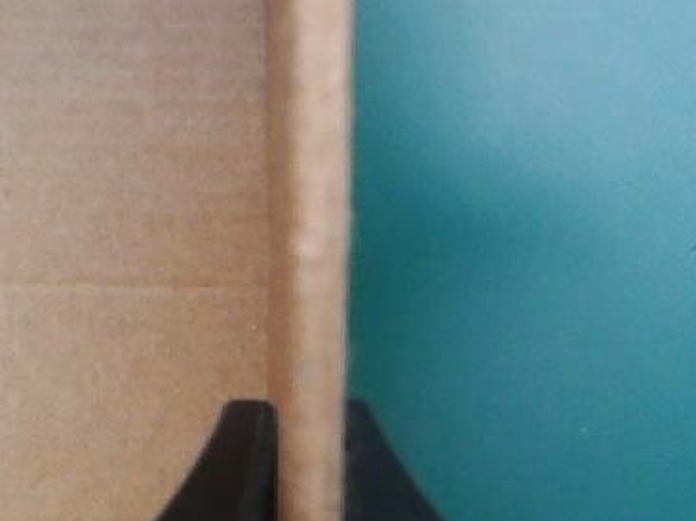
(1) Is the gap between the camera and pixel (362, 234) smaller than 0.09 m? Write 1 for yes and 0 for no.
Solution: 0
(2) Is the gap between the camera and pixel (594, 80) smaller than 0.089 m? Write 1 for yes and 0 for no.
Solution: 0
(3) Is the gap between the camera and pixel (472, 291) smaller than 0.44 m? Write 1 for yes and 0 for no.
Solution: 1
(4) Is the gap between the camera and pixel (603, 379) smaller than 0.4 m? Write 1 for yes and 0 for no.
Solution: 1
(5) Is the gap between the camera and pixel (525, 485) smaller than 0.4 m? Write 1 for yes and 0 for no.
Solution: 1
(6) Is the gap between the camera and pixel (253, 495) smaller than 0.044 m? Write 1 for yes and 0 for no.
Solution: 0
